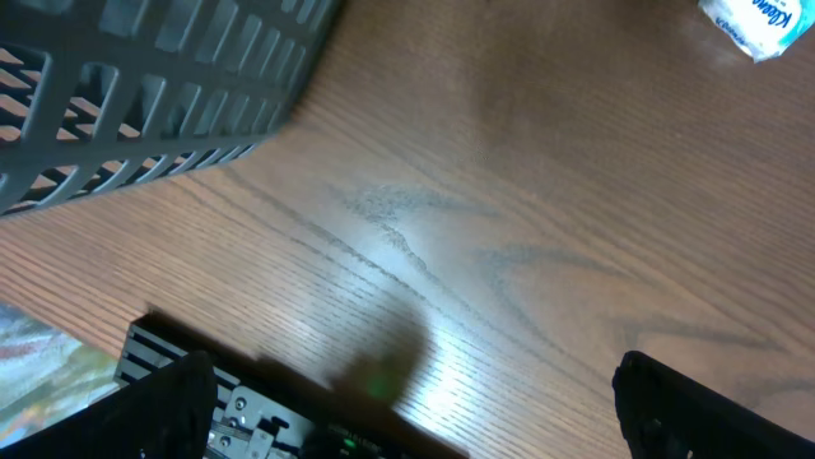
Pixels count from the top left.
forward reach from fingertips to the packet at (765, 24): 18.9 cm
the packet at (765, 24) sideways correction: right: 20.2 cm
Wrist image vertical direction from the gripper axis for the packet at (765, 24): up
